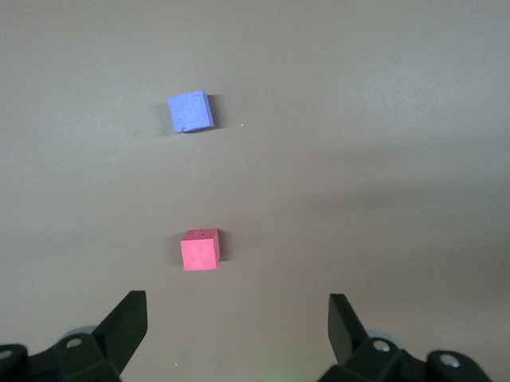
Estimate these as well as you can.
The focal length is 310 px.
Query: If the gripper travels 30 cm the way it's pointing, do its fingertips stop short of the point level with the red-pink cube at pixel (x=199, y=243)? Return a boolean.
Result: true
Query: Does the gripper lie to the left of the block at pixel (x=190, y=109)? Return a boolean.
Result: false
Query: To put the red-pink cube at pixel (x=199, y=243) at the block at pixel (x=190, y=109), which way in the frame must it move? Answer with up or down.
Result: up
